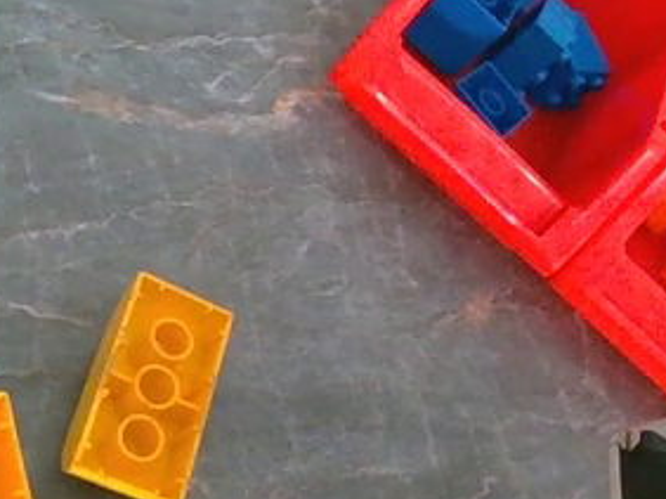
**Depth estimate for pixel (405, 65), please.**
35.6 centimeters.

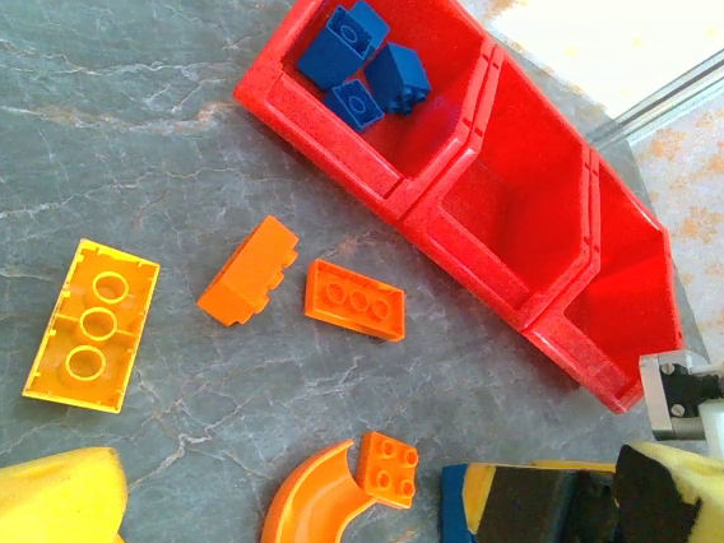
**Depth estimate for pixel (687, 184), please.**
73.4 centimeters.

